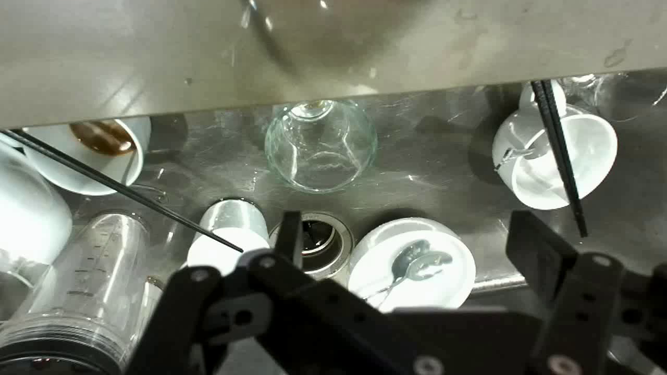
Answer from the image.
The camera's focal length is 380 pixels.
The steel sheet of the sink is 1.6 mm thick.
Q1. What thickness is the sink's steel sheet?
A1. The sink's steel sheet is 1.6 mm thick.

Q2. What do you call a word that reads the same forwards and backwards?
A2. A word that reads the same both ways is called a palindrome.

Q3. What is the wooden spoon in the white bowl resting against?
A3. The spoon isn't wooden; it is shiny metal and rests against the inside of the white bowl.

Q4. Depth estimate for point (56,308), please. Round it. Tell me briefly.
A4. 0.29 m from the camera.

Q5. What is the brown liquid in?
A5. The brown liquid is in a white cup on the left.

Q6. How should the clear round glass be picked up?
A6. Gently, with a light grip.

